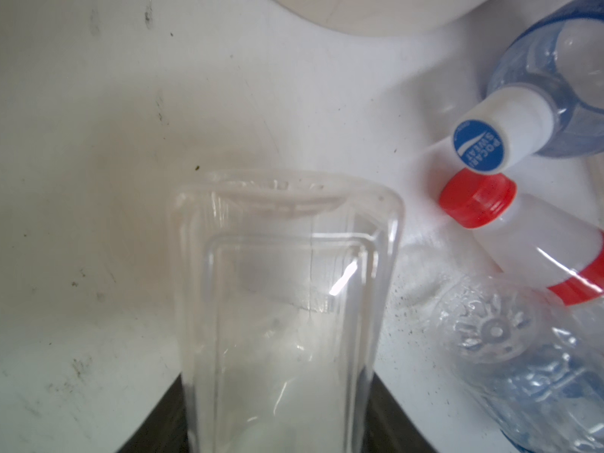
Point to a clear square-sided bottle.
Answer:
(285, 306)

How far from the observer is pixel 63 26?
103mm

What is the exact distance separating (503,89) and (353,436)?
0.143 m

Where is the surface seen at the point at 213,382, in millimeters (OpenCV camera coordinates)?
(-39, 63, 106)

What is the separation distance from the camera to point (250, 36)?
0.120 metres

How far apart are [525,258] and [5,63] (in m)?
0.261

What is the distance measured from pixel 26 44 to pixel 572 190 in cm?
30.5

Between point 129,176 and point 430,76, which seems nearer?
point 129,176

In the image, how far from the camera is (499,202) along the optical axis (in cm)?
13.2

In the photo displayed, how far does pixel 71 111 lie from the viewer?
10.8cm

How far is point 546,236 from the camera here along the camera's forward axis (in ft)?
0.444

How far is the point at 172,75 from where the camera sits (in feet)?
0.379

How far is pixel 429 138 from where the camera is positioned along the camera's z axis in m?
0.148

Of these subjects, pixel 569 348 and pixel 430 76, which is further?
pixel 430 76

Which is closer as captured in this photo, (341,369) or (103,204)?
(103,204)

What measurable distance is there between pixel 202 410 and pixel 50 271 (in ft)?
0.341

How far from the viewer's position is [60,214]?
112 mm

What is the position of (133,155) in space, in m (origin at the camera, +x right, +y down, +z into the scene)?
(-0.083, -0.033, 0.116)
